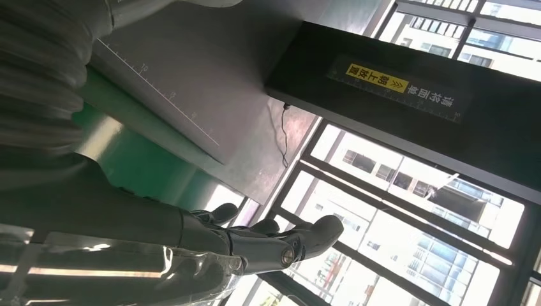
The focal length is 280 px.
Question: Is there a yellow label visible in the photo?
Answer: Yes, there is.

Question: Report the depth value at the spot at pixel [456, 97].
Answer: Around 14.3 in.

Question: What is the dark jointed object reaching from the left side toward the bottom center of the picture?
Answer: It is a robotic hand with dark fingers.

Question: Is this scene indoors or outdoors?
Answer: Indoors, near large windows.

